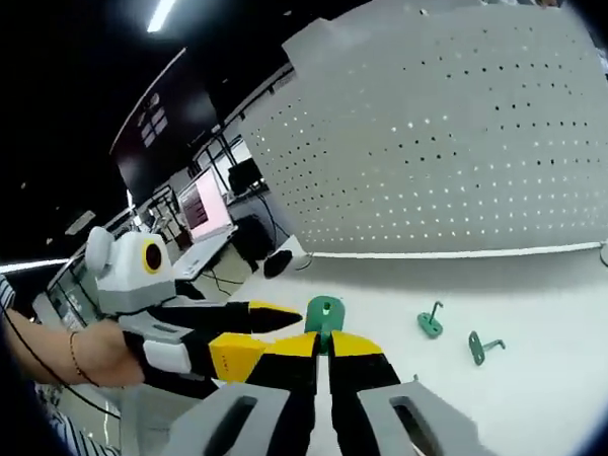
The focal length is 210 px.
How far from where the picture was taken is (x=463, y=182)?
9.28 inches

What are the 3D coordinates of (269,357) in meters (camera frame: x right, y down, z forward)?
(-0.015, 0.052, 0.075)

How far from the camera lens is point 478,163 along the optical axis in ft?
0.677

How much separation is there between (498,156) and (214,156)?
240.26 inches

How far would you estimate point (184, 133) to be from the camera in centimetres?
55.9

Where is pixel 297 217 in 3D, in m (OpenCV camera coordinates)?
(-0.015, -0.025, 0.501)

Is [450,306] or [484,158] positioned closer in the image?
[484,158]

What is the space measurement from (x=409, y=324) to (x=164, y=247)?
0.310 metres

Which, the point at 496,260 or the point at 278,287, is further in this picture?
the point at 278,287

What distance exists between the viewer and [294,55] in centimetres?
231.4

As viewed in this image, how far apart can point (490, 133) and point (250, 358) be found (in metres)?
0.339

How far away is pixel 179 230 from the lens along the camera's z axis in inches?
159.58

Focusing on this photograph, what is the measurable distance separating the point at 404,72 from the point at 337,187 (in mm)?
233

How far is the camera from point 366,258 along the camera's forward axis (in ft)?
1.428

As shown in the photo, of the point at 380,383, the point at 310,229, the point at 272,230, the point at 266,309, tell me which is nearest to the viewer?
the point at 380,383

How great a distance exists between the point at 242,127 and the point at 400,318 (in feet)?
1.599

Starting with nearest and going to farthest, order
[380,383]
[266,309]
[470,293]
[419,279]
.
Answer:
[380,383] → [266,309] → [470,293] → [419,279]

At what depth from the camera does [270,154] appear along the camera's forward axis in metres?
0.436

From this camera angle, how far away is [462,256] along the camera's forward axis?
291 mm

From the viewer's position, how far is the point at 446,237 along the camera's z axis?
0.298m

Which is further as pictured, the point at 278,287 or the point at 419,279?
the point at 278,287

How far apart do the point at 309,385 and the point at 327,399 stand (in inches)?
8.69

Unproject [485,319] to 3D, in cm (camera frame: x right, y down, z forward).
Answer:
(23.0, 11.8, 18.0)
